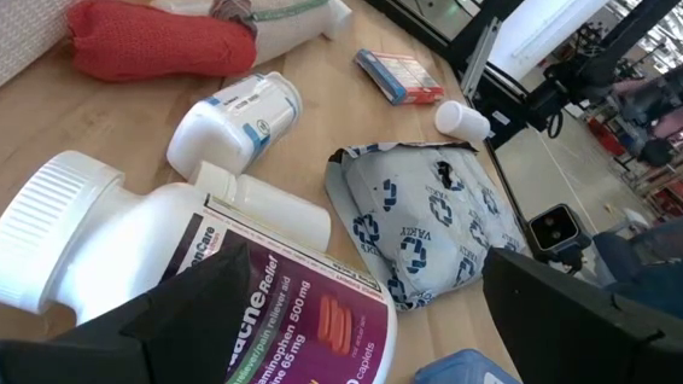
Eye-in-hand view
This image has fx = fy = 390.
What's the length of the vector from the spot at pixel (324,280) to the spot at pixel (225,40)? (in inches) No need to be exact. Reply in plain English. Looks like 8 in.
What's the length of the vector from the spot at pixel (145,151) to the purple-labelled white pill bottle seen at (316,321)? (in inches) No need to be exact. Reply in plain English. Looks like 6 in.
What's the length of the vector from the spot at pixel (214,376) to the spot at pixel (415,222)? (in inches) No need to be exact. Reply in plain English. Looks like 8 in.
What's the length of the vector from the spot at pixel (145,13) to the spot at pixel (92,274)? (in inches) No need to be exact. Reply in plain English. Looks like 7 in.
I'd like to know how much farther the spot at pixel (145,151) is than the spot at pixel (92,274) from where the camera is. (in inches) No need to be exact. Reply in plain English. 4 in.
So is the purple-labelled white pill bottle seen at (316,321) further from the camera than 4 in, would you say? yes
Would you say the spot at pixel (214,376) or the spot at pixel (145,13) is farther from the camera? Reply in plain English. I think the spot at pixel (145,13).
